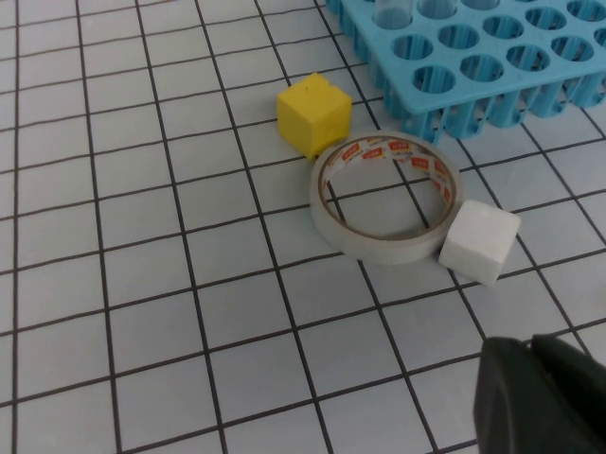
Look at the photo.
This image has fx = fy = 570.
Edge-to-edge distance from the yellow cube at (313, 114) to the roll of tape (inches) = 0.4 inches
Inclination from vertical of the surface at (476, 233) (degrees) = 86 degrees
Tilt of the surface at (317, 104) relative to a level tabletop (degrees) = 1 degree
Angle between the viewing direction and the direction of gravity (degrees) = 38 degrees
